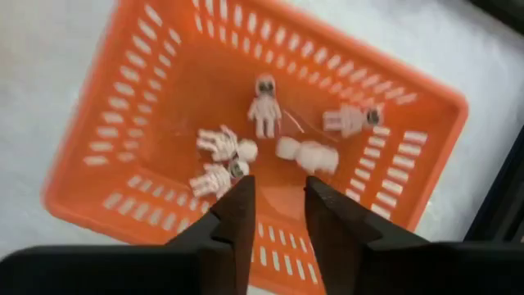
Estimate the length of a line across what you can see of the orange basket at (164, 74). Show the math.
Physical span ≈ 15.2 cm
Opposite edges: (88, 77), (424, 210)
Span in pixels = √((424 − 88)² + (210 − 77)²) = 361 px
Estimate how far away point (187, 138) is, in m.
0.159
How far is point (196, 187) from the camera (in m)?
0.155
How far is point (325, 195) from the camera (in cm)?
8.6
